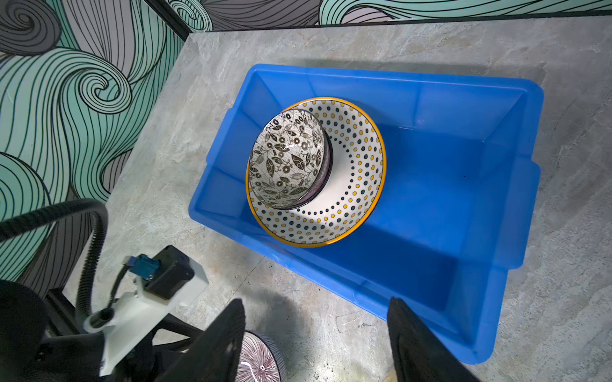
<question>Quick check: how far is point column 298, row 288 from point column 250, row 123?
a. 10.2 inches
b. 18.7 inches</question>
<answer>a</answer>
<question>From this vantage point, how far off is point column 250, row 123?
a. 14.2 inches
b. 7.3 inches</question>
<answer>a</answer>
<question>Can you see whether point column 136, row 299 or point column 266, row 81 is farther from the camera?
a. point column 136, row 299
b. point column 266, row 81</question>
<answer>b</answer>
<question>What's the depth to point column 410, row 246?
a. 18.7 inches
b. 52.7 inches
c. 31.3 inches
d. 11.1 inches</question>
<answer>d</answer>
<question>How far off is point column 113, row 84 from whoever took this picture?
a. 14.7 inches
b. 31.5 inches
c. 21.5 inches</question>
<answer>c</answer>
